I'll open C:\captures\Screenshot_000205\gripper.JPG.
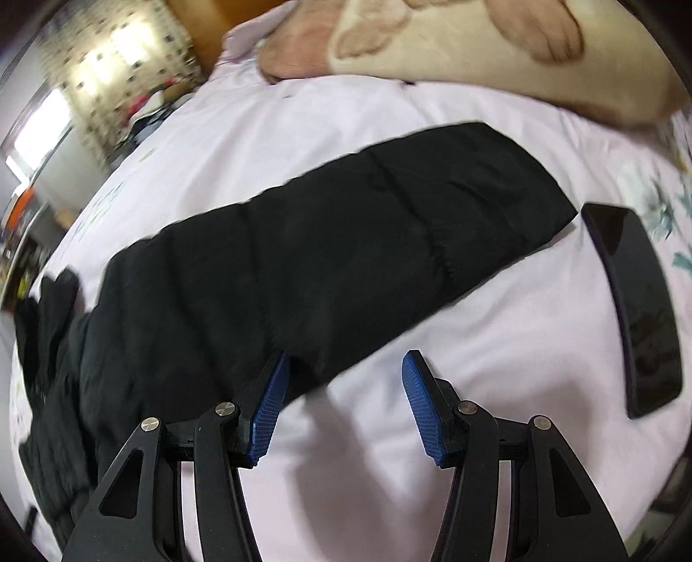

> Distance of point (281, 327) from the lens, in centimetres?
Estimated at 13 centimetres.
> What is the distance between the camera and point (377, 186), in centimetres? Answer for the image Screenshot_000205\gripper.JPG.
Point (377, 186) sits about 15 centimetres away.
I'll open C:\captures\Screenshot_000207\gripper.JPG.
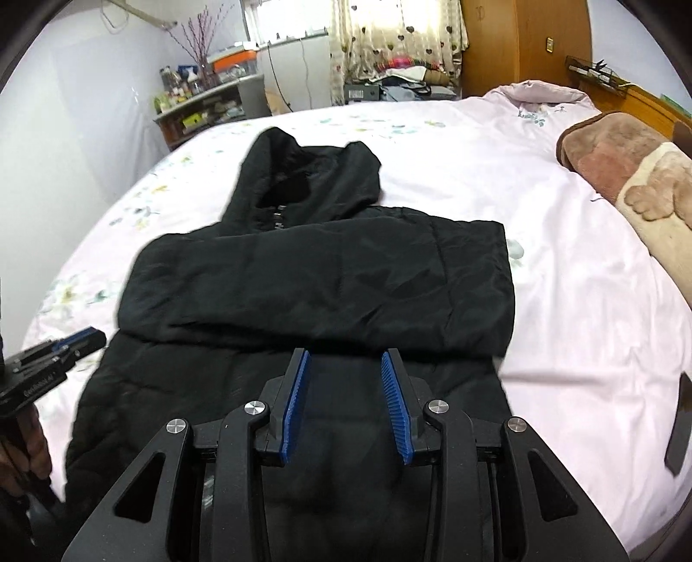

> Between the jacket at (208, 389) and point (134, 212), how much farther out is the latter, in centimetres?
Estimated 30 centimetres.
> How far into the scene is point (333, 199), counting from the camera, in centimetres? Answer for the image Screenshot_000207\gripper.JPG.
Roughly 34 centimetres from the viewpoint.
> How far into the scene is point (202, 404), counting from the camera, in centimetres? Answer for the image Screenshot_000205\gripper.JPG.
11 centimetres or so.
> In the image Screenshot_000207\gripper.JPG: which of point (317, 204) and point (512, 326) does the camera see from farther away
Point (317, 204), it's more distant.
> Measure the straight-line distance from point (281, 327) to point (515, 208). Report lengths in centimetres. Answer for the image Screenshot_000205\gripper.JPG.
approx 15 centimetres
